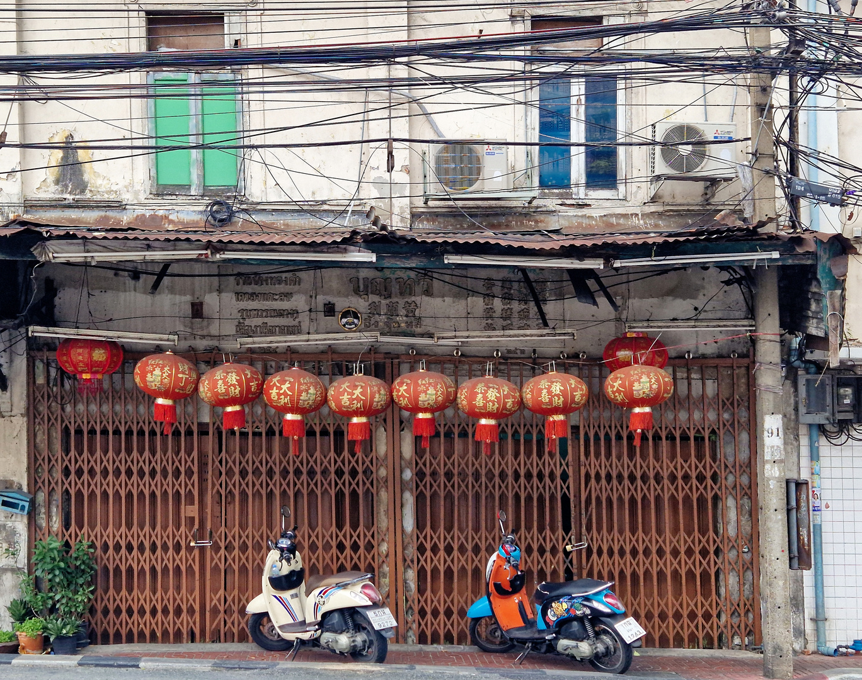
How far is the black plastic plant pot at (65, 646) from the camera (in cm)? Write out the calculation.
Edge pixels: (51, 644), (76, 644)
Actual size ≈ 23.9 cm
Apparent size = 76 - 51 = 25 px
Focal length ≈ 790 px
Depth = focal length * actual size / apparent size = 790 * 23.9 / 25 = 755.2 cm
